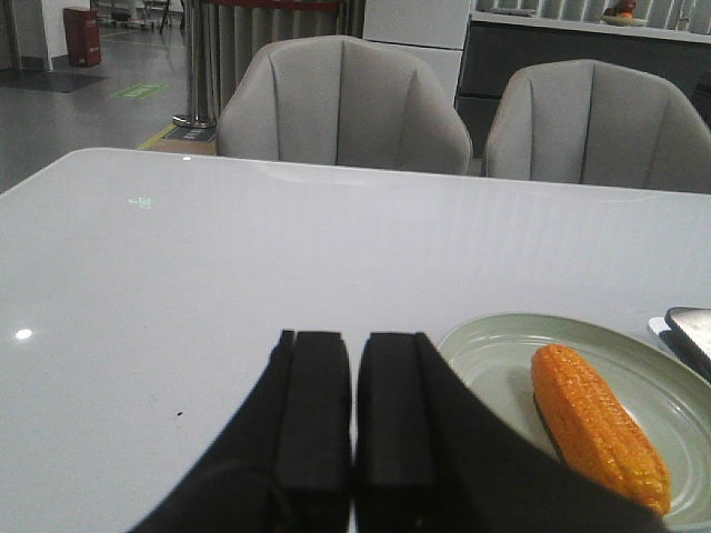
Q1. I want to know how far pixel (354,69) is from the camera. Answer in meters.
A1. It's roughly 1.108 meters from the lens.

Q2. How far is it from pixel (234,422) over to pixel (354,69), in meters?
A2. I'd say 1.093 meters.

Q3. Give me the depth of pixel (521,308). Answer in meters.
A3. I'd say 0.506 meters.

Q4. In this picture, how far from the camera is pixel (234,422), in meters?
A4. I'd estimate 0.082 meters.

Q5. Estimate the distance that separates pixel (328,171) and pixel (296,136). Answer in meters.
A5. Straight line: 0.298 meters.

Q6. From this vantage point, how far off is pixel (364,163), in meters?
A6. Somewhere near 1.126 meters.

Q7. Pixel (196,311) further away than pixel (296,136)? Return a boolean.
A7. False

Q8. How far is it from pixel (364,163) over to pixel (196,311), in meters?
A8. Estimated: 0.724 meters.

